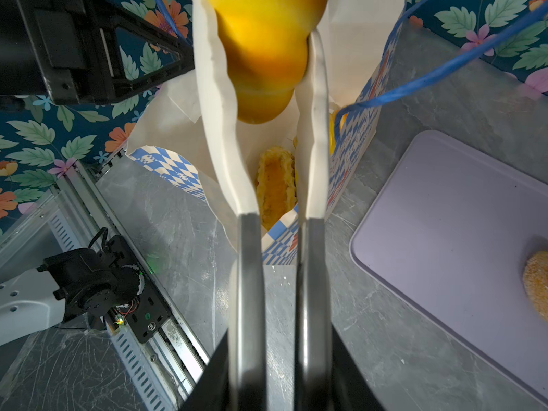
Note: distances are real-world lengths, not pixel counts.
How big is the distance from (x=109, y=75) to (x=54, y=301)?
27.8 cm

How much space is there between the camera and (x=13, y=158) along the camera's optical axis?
0.470m

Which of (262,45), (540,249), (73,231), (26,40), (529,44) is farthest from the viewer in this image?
(73,231)

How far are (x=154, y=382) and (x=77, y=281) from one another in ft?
0.728

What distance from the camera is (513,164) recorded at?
377mm

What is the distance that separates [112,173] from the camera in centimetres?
53.3

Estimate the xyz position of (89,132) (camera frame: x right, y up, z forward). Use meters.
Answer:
(-0.421, 0.158, 0.533)

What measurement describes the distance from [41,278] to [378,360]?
0.482 meters

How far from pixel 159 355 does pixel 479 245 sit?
568mm

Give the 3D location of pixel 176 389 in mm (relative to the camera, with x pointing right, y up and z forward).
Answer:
(-165, -293, 406)

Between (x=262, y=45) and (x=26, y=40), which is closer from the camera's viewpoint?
(x=262, y=45)

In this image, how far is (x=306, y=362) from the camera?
6.1 centimetres

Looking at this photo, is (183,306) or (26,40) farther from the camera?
(183,306)

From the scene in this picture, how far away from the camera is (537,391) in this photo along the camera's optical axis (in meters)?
0.313

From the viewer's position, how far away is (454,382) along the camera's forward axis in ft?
1.099

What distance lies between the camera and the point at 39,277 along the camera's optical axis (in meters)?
0.304

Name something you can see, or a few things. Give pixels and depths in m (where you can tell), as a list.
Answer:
- golden ridged roll (262, 64): 0.091 m
- long crusted roll (275, 185)
- flat lilac tray (451, 220): 0.376 m

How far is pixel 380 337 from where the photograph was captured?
365mm
